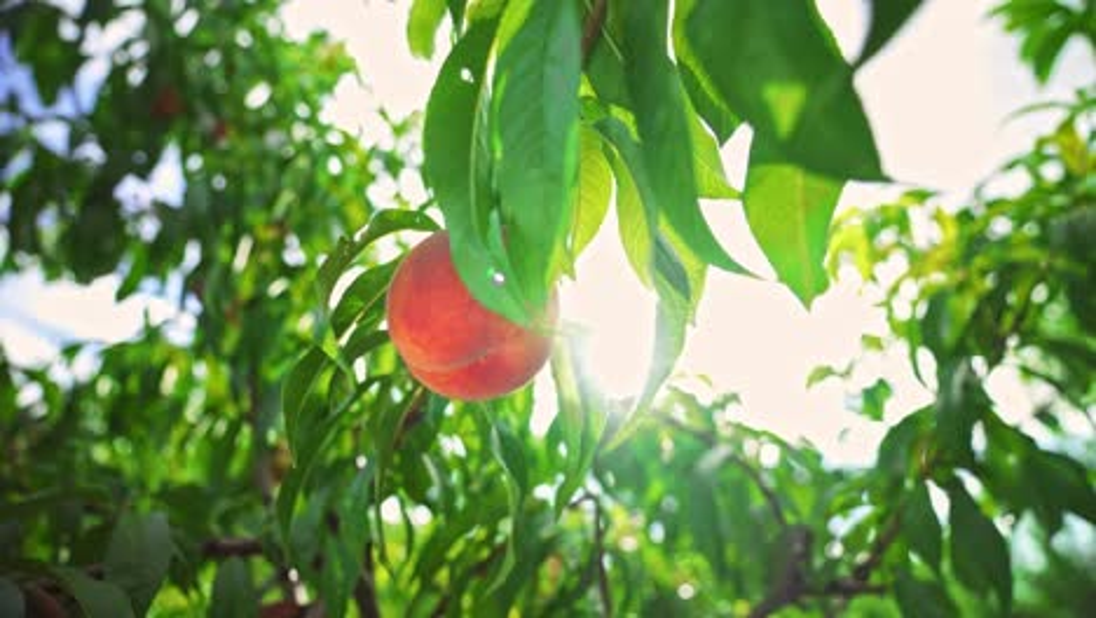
Prompt: how far away is the narrow pointed leaf at (790, 218) from the camera in this shot
[A] 407 mm
[B] 283 mm
[C] 585 mm
Response: A

Prompt: how much deeper in the frame is the ripe peach at (460, 331) than the green leaf at (467, 172)
[A] 213 mm
[B] 152 mm
Response: B

Prompt: camera to the spot at (525, 160) distance pls
[A] 717 mm
[B] 438 mm
Response: B

Prompt: How much extra distance from the camera does the spot at (593, 186) have compared with the spot at (481, 202)?
[A] 77 mm
[B] 41 mm
Response: A

Prompt: Estimate the camera's range to the spot at (1066, 476).
[A] 1299 mm
[B] 477 mm
[C] 290 mm
[D] 787 mm
Response: D

